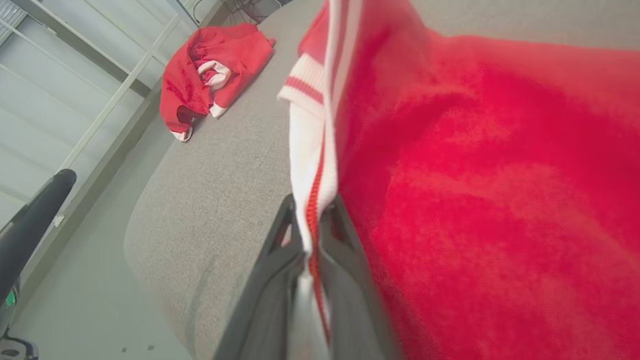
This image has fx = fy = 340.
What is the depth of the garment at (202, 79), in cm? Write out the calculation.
Physical size: about 18.5 cm
Edges: (165, 123), (250, 24)
Apparent size = sqrt((250 - 165)^2 + (123 - 24)^2) = 130 px
Distance from the camera = focal length * physical size / apparent size = 340 * 18.5 / 130 = 48.4 cm
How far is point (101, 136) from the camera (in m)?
2.042
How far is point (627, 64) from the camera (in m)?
0.132
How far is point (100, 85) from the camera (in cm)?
202.4
